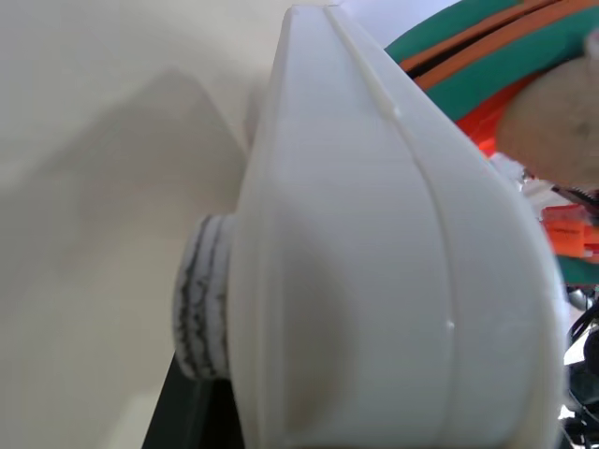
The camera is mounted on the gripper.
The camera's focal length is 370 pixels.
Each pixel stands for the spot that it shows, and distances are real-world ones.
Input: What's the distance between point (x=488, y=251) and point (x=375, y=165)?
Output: The distance is about 0.02 metres.
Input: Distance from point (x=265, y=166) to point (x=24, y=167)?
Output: I'd say 0.14 metres.
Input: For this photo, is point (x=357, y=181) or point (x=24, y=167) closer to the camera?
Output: Point (x=357, y=181) is closer.
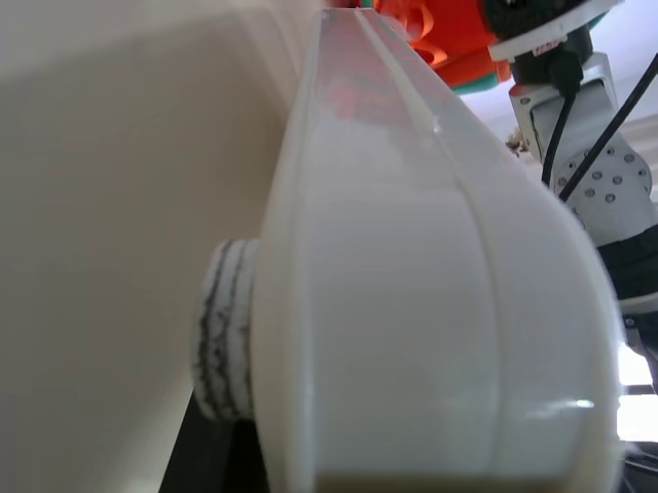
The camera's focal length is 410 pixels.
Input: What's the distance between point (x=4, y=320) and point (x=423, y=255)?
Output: The distance is about 0.11 metres.
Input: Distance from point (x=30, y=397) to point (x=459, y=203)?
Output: I'd say 0.12 metres.
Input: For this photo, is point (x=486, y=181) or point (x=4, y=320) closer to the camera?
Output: Point (x=486, y=181) is closer.
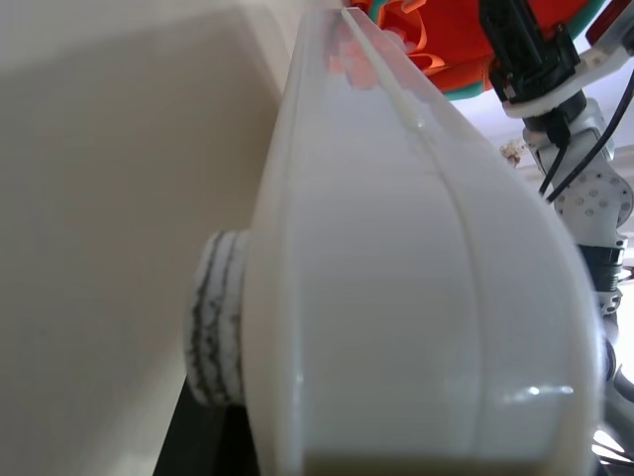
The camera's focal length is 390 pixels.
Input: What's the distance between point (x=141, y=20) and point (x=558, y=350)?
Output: The distance is about 0.15 metres.
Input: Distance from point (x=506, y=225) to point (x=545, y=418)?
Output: I'd say 0.03 metres.
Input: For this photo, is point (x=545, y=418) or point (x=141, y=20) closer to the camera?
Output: Point (x=545, y=418) is closer.
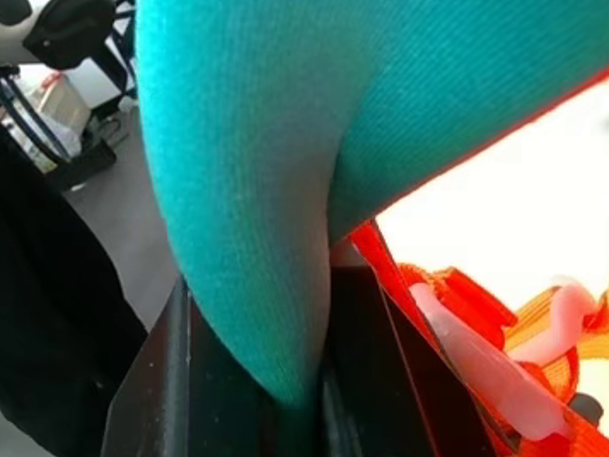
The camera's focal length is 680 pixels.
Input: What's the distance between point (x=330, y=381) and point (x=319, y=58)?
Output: The distance is about 0.03 metres.
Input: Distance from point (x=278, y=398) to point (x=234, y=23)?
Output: I'd say 0.04 metres.
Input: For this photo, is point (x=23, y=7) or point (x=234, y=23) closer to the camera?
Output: Point (x=234, y=23) is closer.
